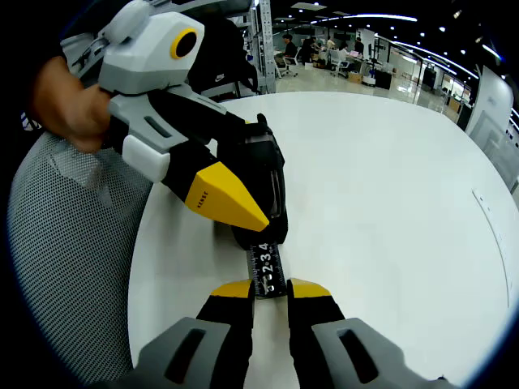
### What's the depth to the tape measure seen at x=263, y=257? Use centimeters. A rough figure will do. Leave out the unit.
13

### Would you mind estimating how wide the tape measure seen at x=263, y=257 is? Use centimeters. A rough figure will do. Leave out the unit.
2

